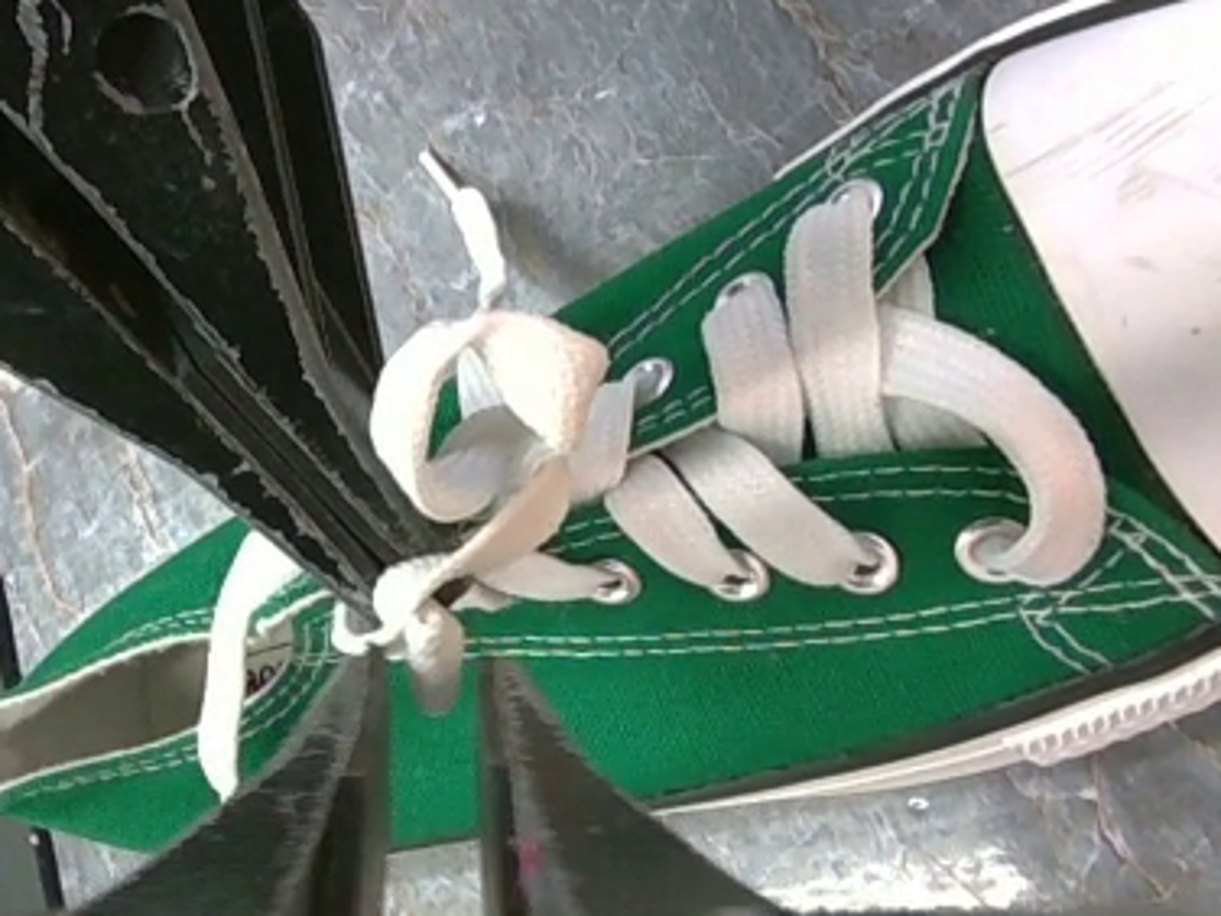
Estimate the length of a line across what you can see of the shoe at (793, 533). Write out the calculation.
Physical size ≈ 8.5 cm
Opposite edges: (654, 253), (918, 782)
Size in pixels = √((918 - 654)² + (782 - 253)²) = 591 px
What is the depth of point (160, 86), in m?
0.11
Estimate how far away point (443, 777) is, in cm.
21.1
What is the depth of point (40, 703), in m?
0.23
